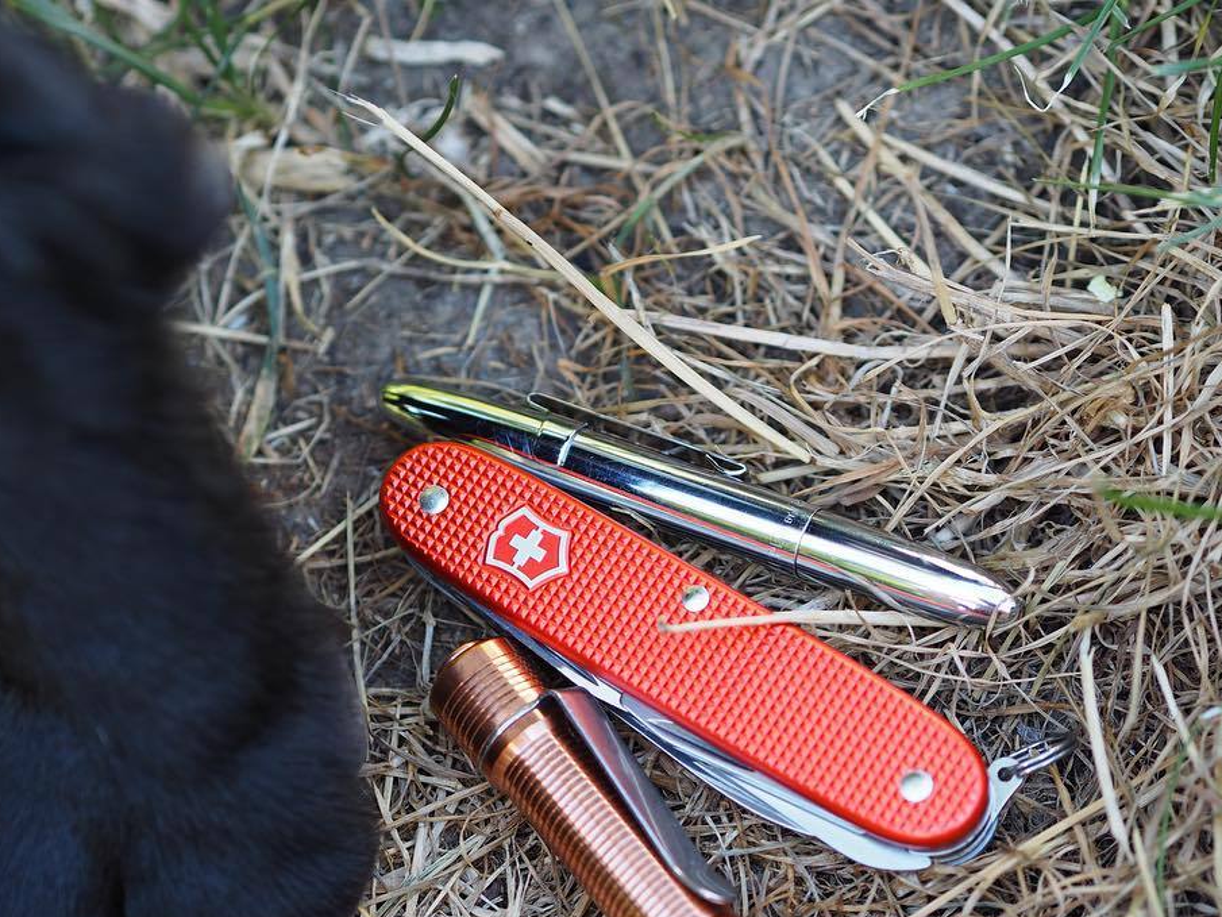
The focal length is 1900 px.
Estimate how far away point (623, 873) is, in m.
0.238
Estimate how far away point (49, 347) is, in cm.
19.7
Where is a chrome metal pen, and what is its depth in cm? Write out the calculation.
Location: (702, 501)
Opposite edges: (388, 386), (1013, 611)
Size in the image = √((1013 - 388)² + (611 - 386)²) = 664 px
True size ≈ 9.0 cm
Depth = focal length · true size / size in the image = 1900 · 9.0 / 664 = 25.8 cm
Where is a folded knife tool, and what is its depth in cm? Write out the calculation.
Location: (708, 674)
Opposite edges: (388, 476), (989, 837)
Size in the image = √((989 - 388)² + (837 - 476)²) = 701 px
True size ≈ 9.3 cm
Depth = focal length · true size / size in the image = 1900 · 9.3 / 701 = 25.2 cm
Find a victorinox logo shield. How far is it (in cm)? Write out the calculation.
Location: (528, 547)
Opposite edges: (489, 535), (569, 563)
Size in the image = √((569 - 489)² + (563 - 535)²) = 85 px
True size ≈ 1.1 cm
Depth = focal length · true size / size in the image = 1900 · 1.1 / 85 = 24.6 cm
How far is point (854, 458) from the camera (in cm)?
26.3
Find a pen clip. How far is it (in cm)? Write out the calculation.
Location: (635, 432)
Opposite edges: (527, 397), (746, 470)
Size in the image = √((746 - 527)² + (470 - 397)²) = 231 px
True size ≈ 3.3 cm
Depth = focal length · true size / size in the image = 1900 · 3.3 / 231 = 27.1 cm
